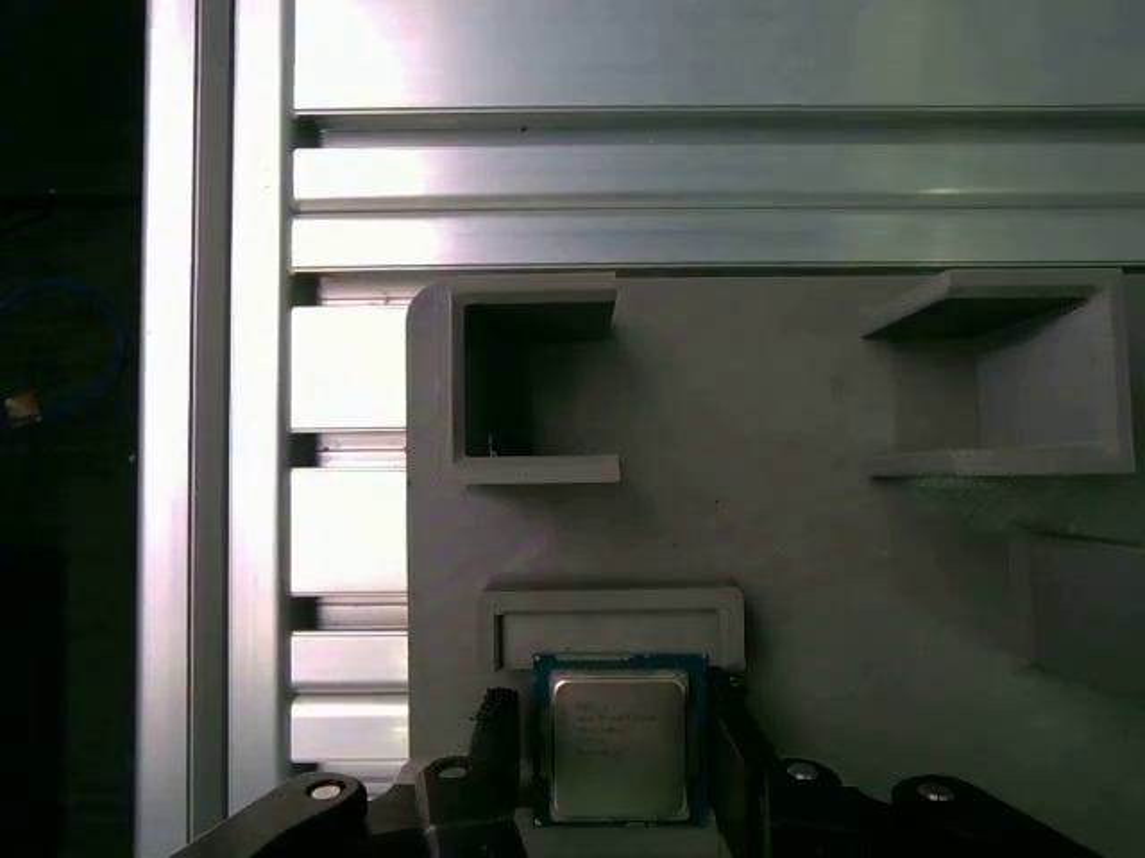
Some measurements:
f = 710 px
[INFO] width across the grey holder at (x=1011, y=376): 1.8 inches
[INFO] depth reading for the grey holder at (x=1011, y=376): 6.0 inches
